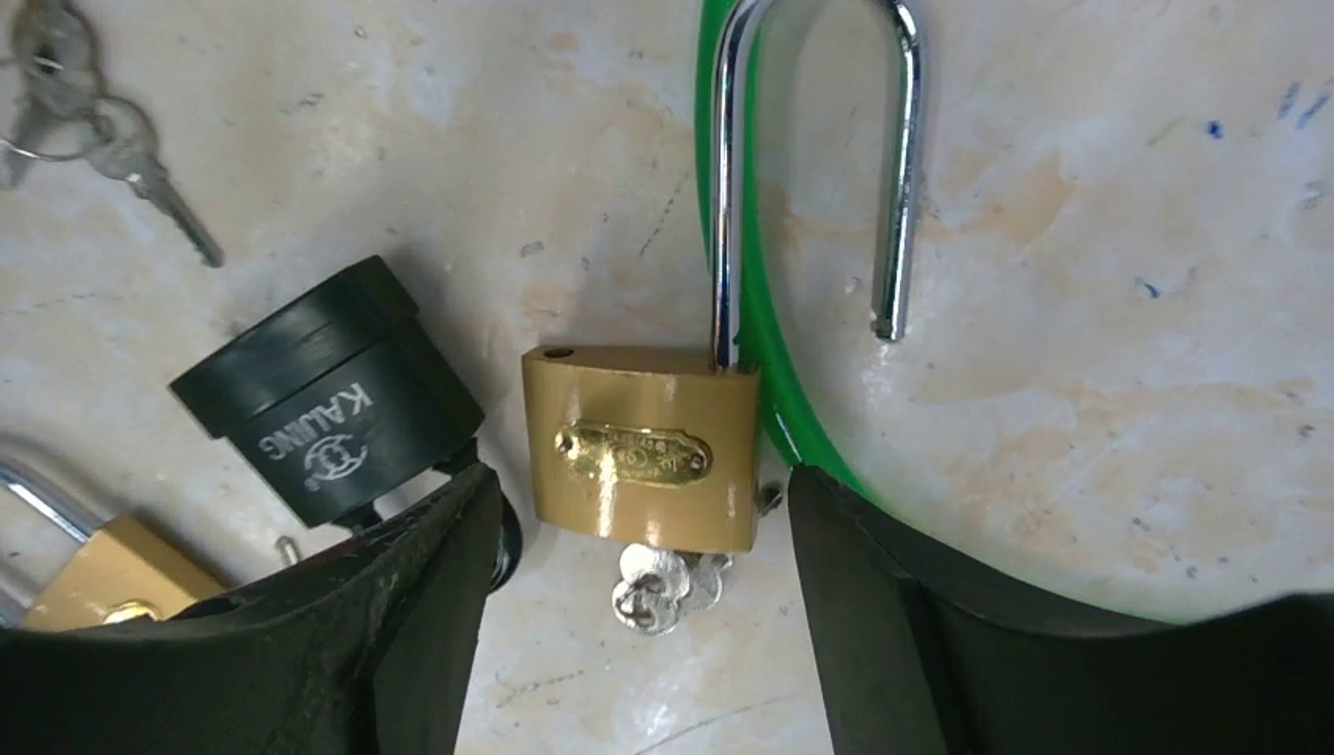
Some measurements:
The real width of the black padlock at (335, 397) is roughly 5.2 cm.
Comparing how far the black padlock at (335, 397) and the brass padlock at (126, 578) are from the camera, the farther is the brass padlock.
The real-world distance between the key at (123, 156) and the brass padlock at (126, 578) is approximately 11.5 cm.
